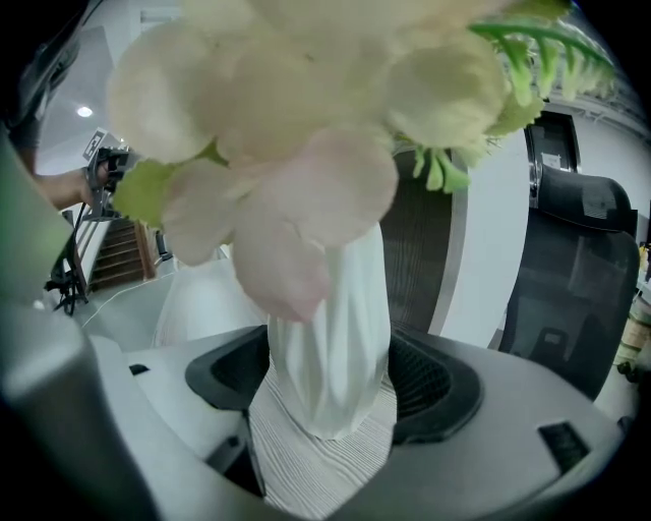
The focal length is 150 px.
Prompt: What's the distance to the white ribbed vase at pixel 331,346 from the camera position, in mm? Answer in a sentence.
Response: Looking through the camera, the white ribbed vase at pixel 331,346 is about 66 mm away.

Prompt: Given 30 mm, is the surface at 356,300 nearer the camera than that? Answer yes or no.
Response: No

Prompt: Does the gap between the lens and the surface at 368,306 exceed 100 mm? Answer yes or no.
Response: No

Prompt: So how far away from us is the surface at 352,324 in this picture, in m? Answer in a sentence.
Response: The surface at 352,324 is at a depth of 0.07 m.

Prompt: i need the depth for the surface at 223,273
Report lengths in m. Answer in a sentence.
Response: The z-distance from the camera to the surface at 223,273 is 0.63 m.

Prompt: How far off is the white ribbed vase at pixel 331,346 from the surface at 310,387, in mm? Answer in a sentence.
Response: The distance from the surface at 310,387 to the white ribbed vase at pixel 331,346 is 29 mm.

